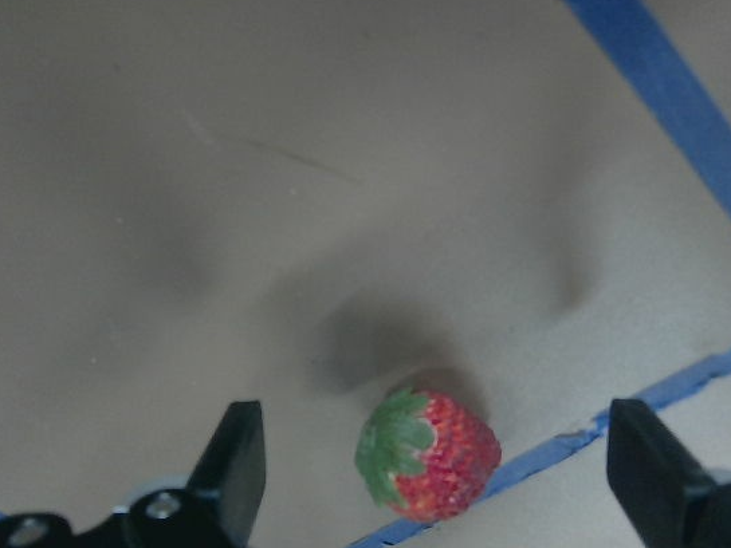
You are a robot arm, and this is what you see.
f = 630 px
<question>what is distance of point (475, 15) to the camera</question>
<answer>11.2 centimeters</answer>
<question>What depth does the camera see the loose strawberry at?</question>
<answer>14.6 centimeters</answer>
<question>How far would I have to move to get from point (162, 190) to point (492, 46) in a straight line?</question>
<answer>7.5 centimeters</answer>
